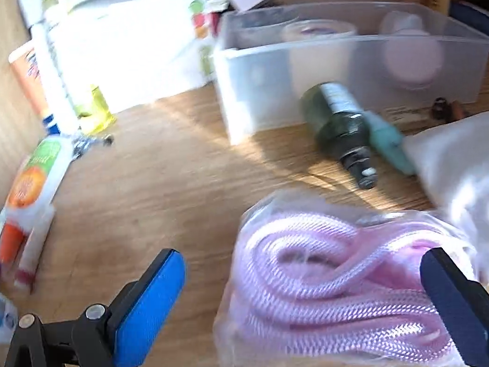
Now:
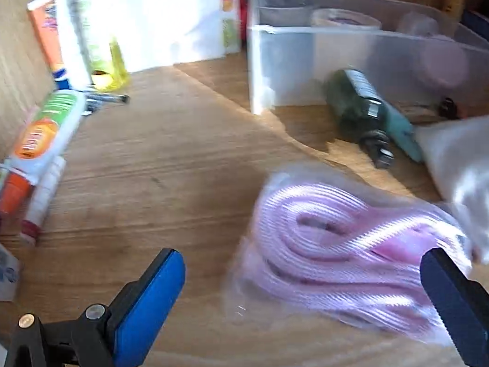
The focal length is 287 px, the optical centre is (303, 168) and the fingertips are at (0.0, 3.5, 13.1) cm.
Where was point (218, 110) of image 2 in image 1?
[197, 143]
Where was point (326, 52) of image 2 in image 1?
[301, 68]
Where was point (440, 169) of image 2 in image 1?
[434, 180]
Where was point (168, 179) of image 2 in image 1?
[152, 219]
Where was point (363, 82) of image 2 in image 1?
[340, 95]
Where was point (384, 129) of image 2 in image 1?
[368, 143]
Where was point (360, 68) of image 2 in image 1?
[339, 80]
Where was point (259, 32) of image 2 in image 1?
[223, 57]
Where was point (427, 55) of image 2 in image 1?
[391, 55]
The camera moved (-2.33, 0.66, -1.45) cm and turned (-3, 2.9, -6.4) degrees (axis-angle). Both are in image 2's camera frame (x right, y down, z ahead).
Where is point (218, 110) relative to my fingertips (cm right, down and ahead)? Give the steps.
Same point in image 1: (197, 143)
Lens distortion: small
Corrected for the turn = (197, 143) rotated by (3, -2.9, 6.4) degrees = (184, 114)
Shift in x = 184 - 218 = -34 px
Pixels from centre = 184 - 303 = -119 px
Depth = (focal length * move right - pixels from centre * move ahead) / shift = (287 * (-2.33) - (-119) * (-1.45)) / (-34) = (-668.71 - 172.55) / (-34) = -841.26 / (-34) = 24.7 cm
Right of the camera: about -7.7 cm
Down from the camera: about -5.3 cm
Offset = (right, down, depth) - fingertips = (-7.7, -5.3, 24.7) - (0.0, 3.5, 13.1) = (-7.7, -8.8, 11.6) cm
Is that point where the fingertips would close? no
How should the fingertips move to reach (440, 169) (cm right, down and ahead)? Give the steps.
Same point in image 1: (434, 180)
Lens distortion: too large to triangulate
Depth by eye: about 17.8 cm
Right of the camera: about 9.3 cm
Down from the camera: about 0.0 cm
Offset = (right, down, depth) - fingertips = (9.3, 0.0, 17.8) - (0.0, 3.5, 13.1) = (9.3, -3.5, 4.7) cm
Is that point where the fingertips would close? no
